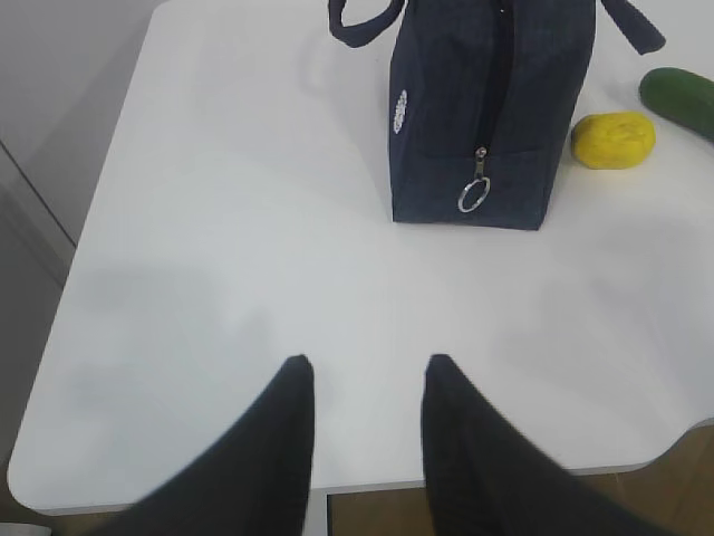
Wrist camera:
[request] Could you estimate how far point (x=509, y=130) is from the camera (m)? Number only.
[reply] 0.392
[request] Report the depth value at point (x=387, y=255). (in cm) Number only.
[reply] 44.7
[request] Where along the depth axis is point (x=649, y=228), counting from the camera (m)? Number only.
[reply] 0.449
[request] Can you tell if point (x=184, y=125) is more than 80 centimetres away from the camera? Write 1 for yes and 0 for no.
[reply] 0
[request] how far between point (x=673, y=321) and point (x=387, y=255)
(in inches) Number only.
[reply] 8.4
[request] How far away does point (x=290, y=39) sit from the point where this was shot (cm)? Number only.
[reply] 63.0
